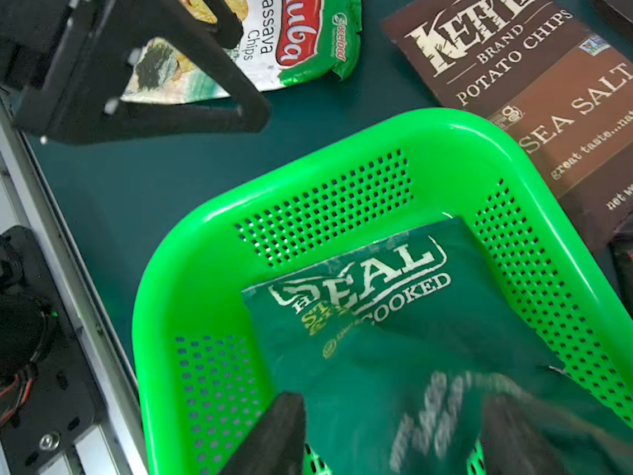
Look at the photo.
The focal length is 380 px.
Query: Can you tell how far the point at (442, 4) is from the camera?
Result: 36.7 centimeters.
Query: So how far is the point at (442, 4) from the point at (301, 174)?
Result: 25.9 centimeters.
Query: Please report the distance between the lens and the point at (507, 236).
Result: 25.7 centimeters.
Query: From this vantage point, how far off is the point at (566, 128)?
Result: 29.3 centimeters.
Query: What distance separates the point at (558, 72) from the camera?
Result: 31.3 centimeters.
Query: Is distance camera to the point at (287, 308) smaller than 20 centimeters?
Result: No.
